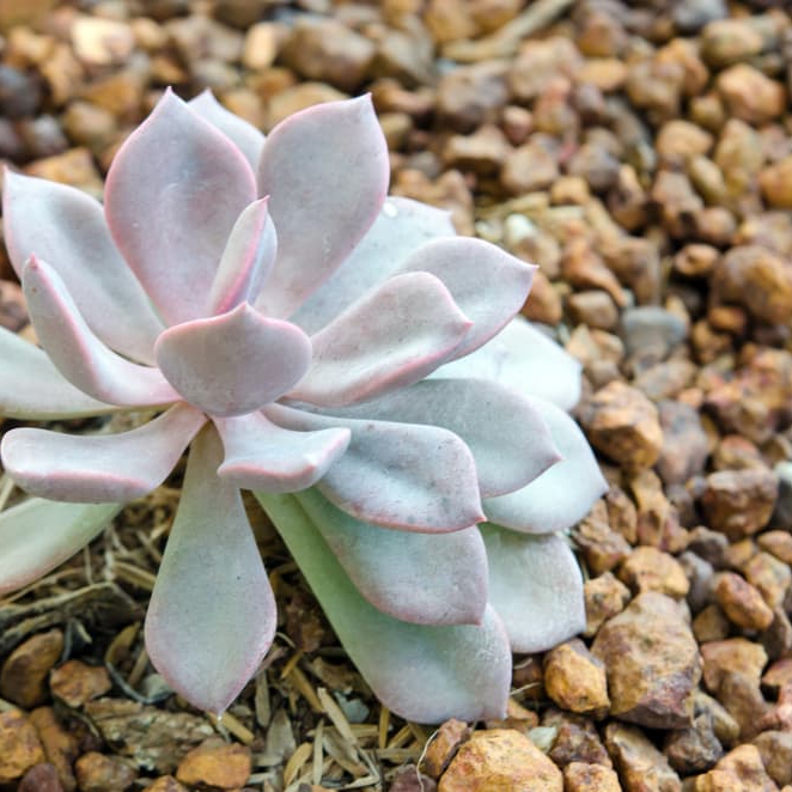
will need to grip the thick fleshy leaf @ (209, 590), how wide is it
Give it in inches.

0.8 in

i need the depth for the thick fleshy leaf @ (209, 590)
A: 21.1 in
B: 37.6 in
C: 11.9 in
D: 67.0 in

C

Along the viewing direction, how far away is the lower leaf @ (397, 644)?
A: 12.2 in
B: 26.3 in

A

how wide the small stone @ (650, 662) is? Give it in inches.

0.7 in

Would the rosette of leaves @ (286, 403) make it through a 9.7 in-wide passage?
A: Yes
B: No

A

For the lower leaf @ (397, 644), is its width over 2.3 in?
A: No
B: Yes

A

